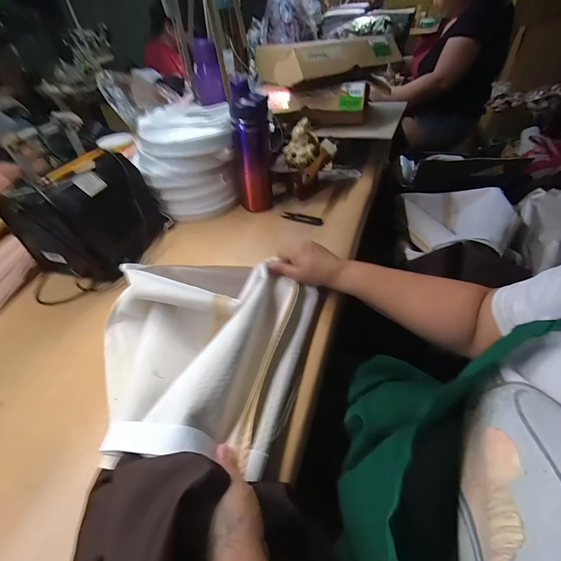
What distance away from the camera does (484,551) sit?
151mm

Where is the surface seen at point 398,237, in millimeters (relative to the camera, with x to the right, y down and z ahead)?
(363, -133, 874)

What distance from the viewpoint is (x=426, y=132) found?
131.4 centimetres

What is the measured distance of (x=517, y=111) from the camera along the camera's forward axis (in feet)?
6.556

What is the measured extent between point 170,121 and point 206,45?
196 mm

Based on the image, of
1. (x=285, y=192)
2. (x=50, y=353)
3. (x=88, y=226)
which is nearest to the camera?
(x=50, y=353)

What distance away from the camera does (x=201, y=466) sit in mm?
226

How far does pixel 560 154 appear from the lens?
166.4cm

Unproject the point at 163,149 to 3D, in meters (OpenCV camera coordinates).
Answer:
(-0.215, -0.241, 0.523)

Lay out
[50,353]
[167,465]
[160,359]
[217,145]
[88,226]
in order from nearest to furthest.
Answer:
[167,465] < [160,359] < [50,353] < [88,226] < [217,145]

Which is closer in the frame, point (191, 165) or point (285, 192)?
point (191, 165)

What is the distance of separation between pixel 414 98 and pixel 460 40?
237 millimetres

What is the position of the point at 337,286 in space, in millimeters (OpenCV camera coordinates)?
(78, 9, 393)

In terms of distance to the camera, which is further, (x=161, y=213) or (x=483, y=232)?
(x=483, y=232)

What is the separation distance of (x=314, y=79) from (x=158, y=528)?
74.5 cm

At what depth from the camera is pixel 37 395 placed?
0.362m

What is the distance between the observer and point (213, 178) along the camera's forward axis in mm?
583

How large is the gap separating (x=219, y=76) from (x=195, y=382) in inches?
26.87

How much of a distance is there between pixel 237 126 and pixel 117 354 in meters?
0.419

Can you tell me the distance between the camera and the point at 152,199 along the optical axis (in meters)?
0.557

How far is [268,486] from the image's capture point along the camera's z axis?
26.2cm

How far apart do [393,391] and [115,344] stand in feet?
1.220

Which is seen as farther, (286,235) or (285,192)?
(285,192)
